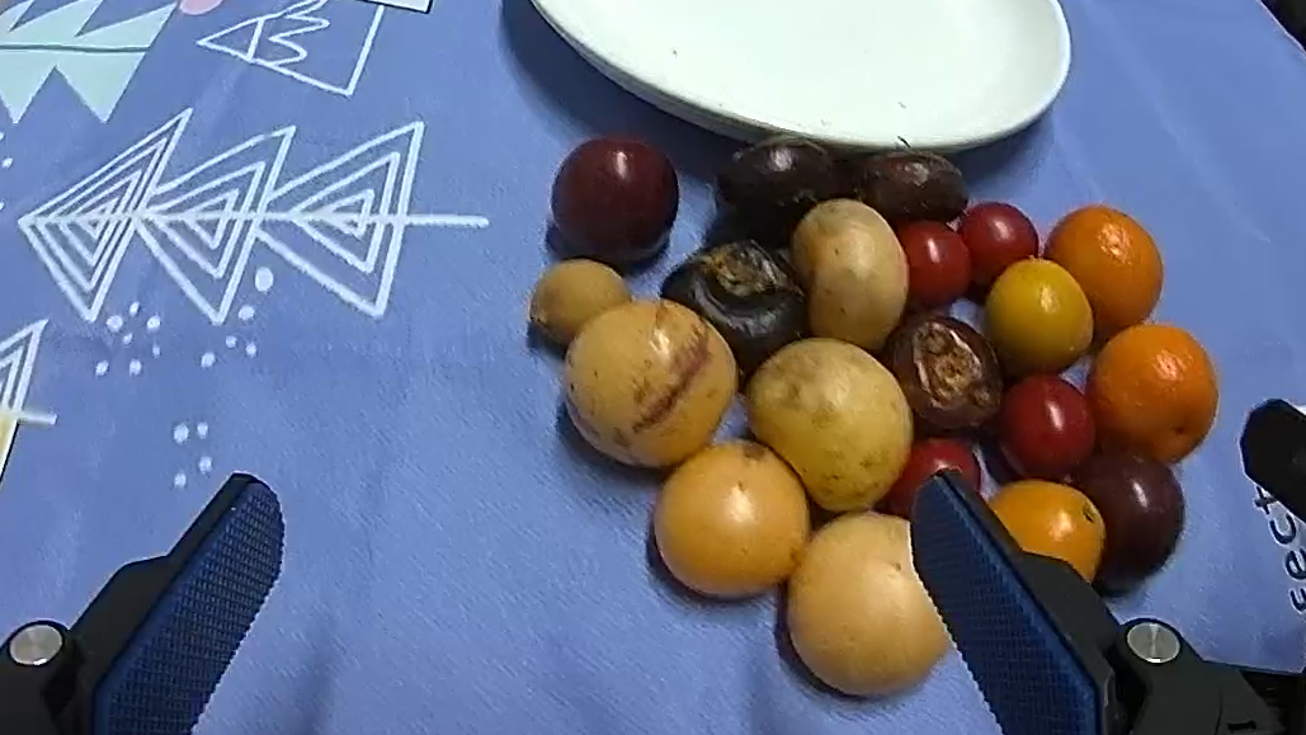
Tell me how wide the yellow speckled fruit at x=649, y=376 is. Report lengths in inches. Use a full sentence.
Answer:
The breadth of the yellow speckled fruit at x=649, y=376 is about 1.6in.
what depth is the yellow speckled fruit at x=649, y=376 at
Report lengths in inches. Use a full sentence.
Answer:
The estimated depth of the yellow speckled fruit at x=649, y=376 from the camera is 6.9in.
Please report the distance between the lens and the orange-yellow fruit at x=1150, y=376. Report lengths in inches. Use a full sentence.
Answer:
The image puts the orange-yellow fruit at x=1150, y=376 at a depth of 7.0in.
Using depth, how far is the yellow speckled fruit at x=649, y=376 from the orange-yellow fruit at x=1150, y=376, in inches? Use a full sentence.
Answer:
Taking depth into account, the yellow speckled fruit at x=649, y=376 and the orange-yellow fruit at x=1150, y=376 are 5.7in apart.
